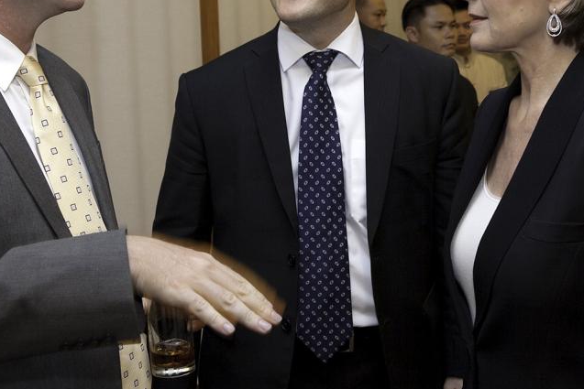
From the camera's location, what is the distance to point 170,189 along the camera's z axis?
78.8 inches

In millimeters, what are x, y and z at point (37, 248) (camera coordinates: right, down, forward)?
(-342, 72, 1186)

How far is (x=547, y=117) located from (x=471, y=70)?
3377mm

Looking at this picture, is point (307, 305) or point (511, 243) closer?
point (511, 243)

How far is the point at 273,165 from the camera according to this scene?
1.90 m

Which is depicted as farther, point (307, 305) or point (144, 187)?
point (144, 187)

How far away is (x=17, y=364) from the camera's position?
1368mm

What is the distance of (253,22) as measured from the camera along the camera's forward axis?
14.6 ft

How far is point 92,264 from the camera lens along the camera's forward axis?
1.18 meters

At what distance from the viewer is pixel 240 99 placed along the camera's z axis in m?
1.96

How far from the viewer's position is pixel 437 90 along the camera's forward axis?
6.54 feet

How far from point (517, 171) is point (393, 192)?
0.45 meters

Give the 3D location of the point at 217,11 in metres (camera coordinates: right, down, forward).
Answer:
(-0.34, -0.85, 4.09)

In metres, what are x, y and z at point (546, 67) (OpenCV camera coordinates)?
(0.46, -0.23, 1.62)

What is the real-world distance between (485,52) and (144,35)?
2.28 metres

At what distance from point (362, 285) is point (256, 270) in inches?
9.1

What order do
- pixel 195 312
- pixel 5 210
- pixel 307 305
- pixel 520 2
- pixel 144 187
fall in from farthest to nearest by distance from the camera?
1. pixel 144 187
2. pixel 307 305
3. pixel 520 2
4. pixel 5 210
5. pixel 195 312

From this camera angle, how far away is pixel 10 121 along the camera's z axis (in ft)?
4.48

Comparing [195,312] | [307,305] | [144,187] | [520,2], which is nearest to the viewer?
[195,312]

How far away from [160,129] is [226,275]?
8.87 feet

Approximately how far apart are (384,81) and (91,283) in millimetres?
987

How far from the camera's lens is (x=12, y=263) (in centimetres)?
117

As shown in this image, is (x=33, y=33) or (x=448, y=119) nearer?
(x=33, y=33)
